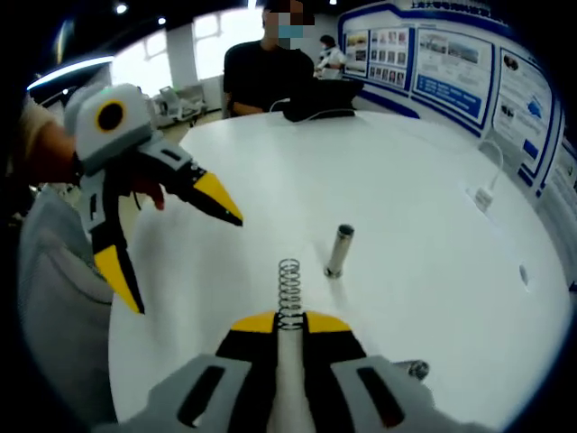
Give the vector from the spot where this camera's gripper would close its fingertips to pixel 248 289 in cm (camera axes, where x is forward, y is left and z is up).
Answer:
(2.9, 4.1, 0.5)

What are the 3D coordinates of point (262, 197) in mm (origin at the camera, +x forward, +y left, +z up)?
(236, 37, 33)

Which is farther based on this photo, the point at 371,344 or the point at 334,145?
the point at 334,145

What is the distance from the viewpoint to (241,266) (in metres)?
0.169

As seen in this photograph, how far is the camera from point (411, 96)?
1789 mm

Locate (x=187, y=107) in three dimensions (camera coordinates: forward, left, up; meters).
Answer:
(1.865, 1.356, 1.507)

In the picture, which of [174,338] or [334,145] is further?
[334,145]

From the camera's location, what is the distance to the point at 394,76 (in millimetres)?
1893

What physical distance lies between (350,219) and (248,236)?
0.373 feet

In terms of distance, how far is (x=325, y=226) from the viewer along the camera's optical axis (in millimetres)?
201

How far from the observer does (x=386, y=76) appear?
6.739 ft

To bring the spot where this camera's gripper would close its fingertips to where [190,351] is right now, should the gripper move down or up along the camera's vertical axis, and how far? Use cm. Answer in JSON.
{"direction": "down", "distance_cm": 4.3}

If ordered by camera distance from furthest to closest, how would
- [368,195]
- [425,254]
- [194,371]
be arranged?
1. [368,195]
2. [425,254]
3. [194,371]

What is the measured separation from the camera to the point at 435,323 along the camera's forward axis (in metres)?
0.118

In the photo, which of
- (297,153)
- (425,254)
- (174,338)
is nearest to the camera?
(174,338)

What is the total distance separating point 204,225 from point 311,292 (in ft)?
0.465

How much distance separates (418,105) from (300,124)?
98.29 inches

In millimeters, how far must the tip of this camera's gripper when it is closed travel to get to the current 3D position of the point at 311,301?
24

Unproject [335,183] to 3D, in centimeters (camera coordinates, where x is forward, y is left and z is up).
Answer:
(25.4, -6.1, 5.5)

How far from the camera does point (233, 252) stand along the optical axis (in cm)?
18.1

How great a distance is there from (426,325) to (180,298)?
22.7cm

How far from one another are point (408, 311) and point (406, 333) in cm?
2.1

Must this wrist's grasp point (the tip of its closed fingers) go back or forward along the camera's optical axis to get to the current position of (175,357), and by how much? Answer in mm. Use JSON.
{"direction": "back", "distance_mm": 20}

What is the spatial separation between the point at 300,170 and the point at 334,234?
128mm

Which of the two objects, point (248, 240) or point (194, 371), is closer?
point (194, 371)

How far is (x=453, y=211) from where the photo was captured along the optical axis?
216mm

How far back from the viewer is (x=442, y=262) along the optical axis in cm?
16.1
